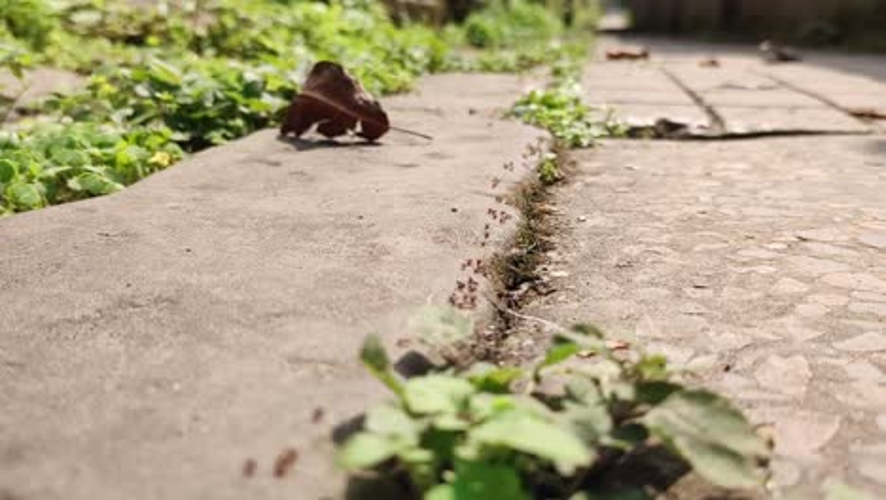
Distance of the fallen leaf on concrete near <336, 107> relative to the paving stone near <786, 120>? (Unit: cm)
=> ~43.0 centimetres
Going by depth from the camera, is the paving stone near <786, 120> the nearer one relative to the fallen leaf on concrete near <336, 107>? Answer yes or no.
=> no
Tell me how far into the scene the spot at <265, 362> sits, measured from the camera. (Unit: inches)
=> I'd say 24.3 inches.
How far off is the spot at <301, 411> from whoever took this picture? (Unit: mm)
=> 590 millimetres, roughly.
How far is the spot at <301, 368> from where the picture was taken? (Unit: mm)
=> About 615 millimetres from the camera.
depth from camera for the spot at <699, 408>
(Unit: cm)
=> Approximately 58.2 centimetres.
